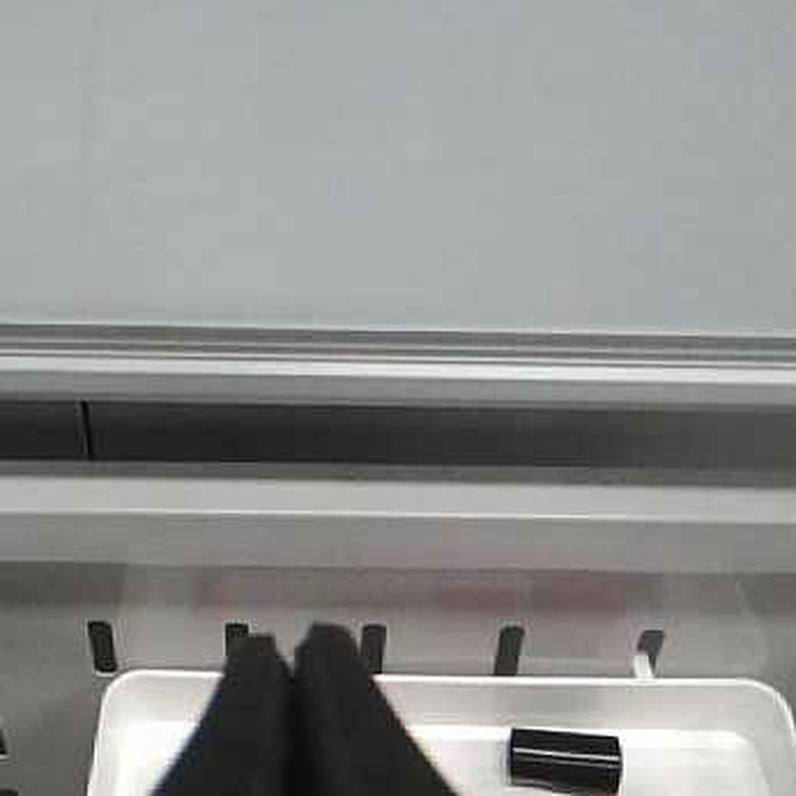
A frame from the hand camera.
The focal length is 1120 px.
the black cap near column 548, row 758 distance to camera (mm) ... 336
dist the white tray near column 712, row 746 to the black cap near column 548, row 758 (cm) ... 5.2
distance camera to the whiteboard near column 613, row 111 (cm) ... 22.4
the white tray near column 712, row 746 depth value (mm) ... 344
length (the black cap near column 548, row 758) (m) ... 0.032
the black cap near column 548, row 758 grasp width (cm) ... 1.6
